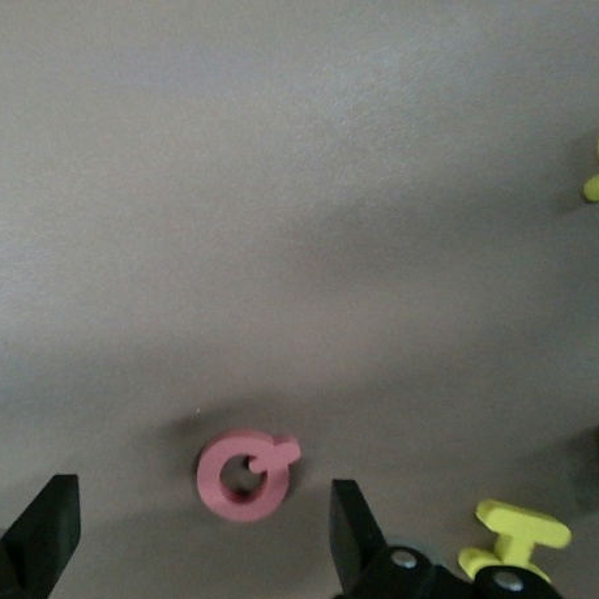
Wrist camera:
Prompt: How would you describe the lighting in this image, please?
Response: The lighting is rather dim and uneven, with soft shadows across the surface.

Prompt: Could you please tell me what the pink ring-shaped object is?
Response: It looks like a toy letter, probably a Q or a G.

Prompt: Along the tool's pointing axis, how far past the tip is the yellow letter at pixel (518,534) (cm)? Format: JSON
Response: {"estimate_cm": 1.6}

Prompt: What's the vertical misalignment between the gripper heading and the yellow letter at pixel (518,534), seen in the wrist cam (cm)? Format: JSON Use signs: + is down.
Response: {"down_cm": 1.7}

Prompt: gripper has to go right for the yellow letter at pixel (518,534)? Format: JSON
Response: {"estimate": true}

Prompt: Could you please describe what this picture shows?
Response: A pink letter and a yellow letter lie on a plain grey surface near black gripper fingers, with another bit of yellow and something dark cut off at the right edge.

